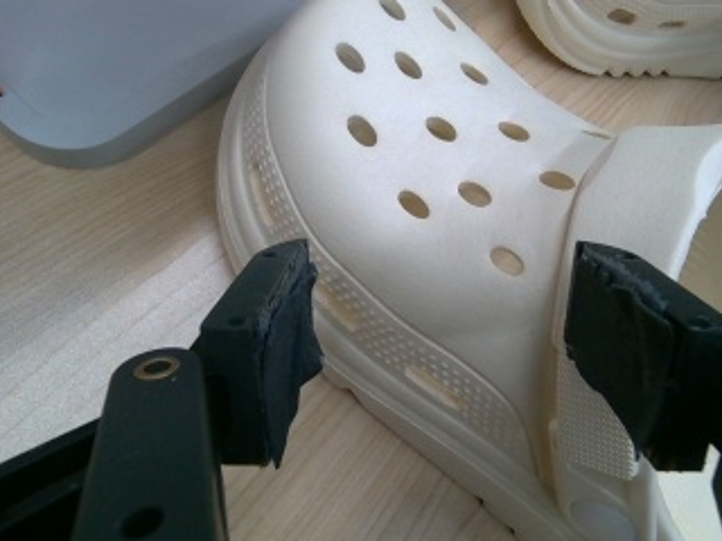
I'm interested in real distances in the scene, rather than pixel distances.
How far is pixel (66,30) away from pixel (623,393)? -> 20.3cm
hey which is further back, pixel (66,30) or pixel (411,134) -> pixel (66,30)
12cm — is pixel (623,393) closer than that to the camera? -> yes
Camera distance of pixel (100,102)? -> 16.8cm
